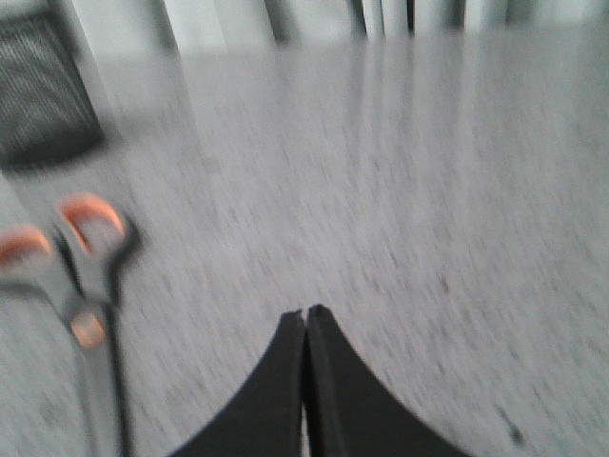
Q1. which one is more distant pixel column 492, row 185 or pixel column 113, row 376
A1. pixel column 492, row 185

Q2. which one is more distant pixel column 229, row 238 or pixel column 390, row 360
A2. pixel column 229, row 238

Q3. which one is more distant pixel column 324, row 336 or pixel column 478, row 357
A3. pixel column 478, row 357

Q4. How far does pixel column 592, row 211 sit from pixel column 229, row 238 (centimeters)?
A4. 19.1

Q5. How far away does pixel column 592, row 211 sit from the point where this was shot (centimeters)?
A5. 24.3

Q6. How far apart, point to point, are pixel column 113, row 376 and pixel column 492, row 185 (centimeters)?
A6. 22.0

